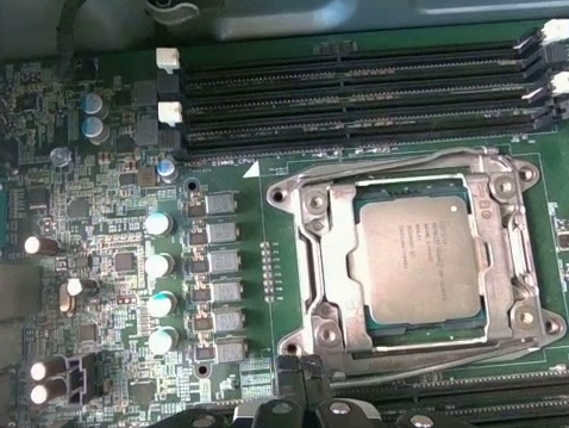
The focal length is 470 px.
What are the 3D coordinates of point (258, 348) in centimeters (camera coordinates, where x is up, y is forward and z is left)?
(-4.8, 16.9, 0.9)

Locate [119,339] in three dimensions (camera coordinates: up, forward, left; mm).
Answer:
(-45, 169, 59)

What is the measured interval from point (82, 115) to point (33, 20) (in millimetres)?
37

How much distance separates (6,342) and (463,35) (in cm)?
20.3

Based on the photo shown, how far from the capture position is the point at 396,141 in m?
0.178

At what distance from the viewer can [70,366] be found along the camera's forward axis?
0.509 ft

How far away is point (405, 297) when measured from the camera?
0.165 m

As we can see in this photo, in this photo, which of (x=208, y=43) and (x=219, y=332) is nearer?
(x=219, y=332)

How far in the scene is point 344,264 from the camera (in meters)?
0.167

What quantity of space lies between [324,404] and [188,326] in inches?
2.80

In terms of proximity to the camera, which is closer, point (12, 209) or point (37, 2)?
point (37, 2)

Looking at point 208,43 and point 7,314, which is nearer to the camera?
point 7,314

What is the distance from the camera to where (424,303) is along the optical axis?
0.164 m

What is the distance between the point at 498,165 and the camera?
176 millimetres

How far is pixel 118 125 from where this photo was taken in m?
0.178

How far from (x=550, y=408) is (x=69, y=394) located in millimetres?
161

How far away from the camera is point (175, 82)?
16.1 cm
